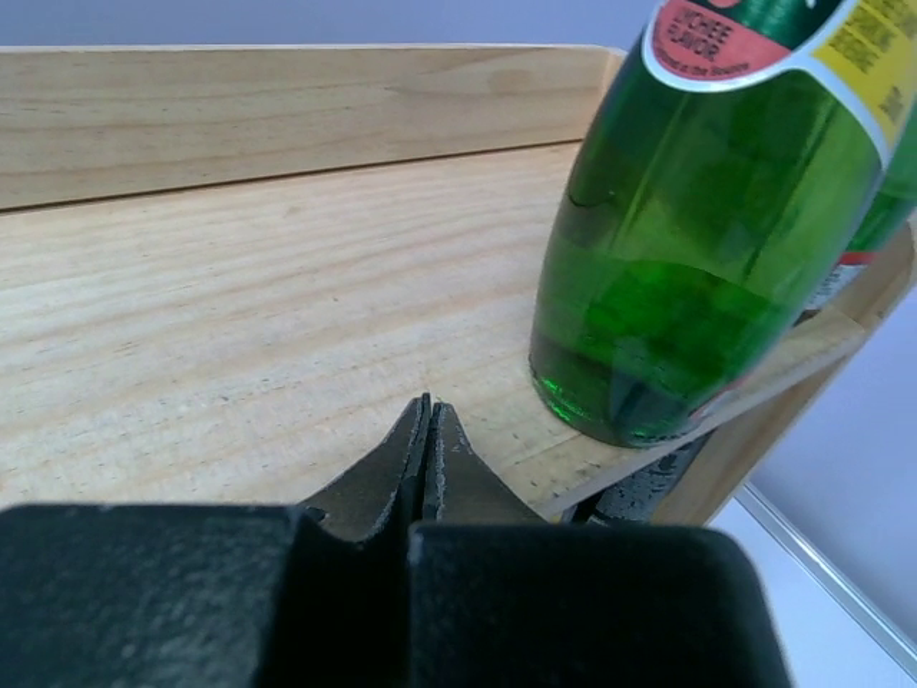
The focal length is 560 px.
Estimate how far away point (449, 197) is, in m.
0.265
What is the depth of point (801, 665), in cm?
56.5
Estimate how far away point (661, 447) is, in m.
0.176
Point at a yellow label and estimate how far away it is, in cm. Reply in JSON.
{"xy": [870, 50], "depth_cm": 9.6}
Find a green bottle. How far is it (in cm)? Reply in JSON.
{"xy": [737, 149], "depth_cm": 10.3}
